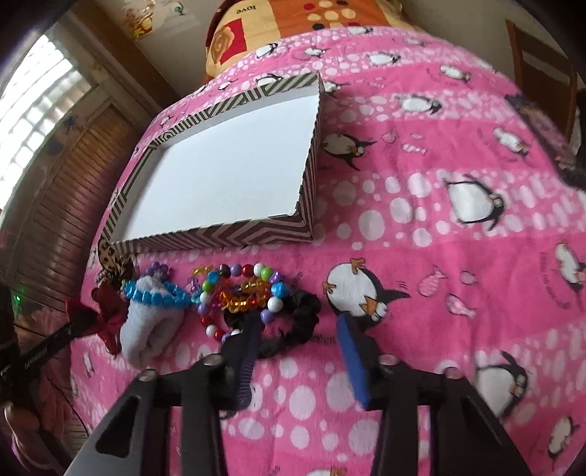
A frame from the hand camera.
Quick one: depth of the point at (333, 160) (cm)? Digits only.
18.7
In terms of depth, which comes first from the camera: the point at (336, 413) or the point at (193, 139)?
point at (336, 413)
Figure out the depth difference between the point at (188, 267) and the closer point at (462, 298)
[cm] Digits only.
9.0
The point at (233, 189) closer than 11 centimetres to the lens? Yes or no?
no
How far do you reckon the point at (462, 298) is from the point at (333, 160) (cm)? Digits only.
15.3
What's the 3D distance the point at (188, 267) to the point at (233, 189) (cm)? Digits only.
8.9
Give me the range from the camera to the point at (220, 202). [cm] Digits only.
21.5
